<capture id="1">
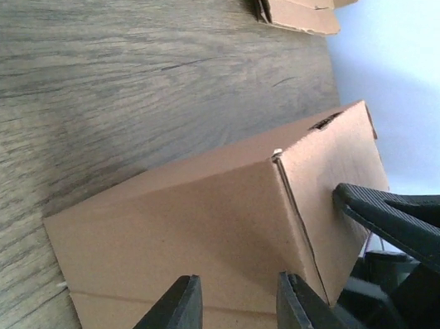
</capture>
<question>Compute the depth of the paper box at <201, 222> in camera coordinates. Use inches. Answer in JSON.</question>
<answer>{"estimate_in": 4.9}</answer>
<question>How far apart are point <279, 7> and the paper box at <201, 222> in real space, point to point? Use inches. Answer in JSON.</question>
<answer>{"estimate_in": 16.3}</answer>
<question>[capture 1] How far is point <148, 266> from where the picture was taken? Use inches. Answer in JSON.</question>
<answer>{"estimate_in": 6.0}</answer>
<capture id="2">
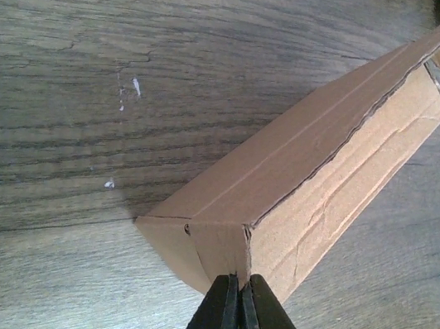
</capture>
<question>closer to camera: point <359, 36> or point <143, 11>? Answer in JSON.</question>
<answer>{"estimate": "point <143, 11>"}</answer>
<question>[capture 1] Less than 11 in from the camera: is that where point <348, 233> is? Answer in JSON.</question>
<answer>{"estimate": true}</answer>
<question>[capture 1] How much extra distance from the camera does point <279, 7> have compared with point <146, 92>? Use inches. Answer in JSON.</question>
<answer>{"estimate_in": 6.6}</answer>
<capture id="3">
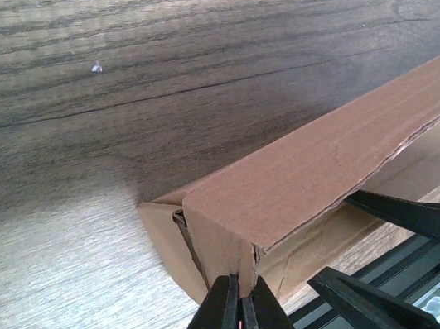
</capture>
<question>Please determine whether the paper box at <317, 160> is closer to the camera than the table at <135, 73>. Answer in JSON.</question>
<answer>{"estimate": true}</answer>
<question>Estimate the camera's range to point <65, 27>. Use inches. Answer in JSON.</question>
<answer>{"estimate_in": 7.0}</answer>
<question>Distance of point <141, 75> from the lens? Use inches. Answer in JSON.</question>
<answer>{"estimate_in": 7.6}</answer>
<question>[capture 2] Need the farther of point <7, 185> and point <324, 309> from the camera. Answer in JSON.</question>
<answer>{"estimate": "point <324, 309>"}</answer>
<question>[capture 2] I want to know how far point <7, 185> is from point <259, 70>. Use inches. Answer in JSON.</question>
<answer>{"estimate_in": 7.2}</answer>
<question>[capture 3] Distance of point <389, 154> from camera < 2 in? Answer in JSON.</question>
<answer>{"estimate": false}</answer>
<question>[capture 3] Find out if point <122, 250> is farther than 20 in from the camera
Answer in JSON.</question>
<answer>{"estimate": false}</answer>
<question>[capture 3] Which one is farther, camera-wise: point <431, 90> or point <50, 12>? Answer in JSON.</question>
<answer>{"estimate": "point <50, 12>"}</answer>
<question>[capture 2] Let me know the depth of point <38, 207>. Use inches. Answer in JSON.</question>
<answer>{"estimate_in": 7.1}</answer>
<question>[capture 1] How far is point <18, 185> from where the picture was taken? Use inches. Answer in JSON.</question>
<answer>{"estimate_in": 8.0}</answer>
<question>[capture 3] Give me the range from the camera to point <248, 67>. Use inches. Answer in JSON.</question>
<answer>{"estimate_in": 8.8}</answer>
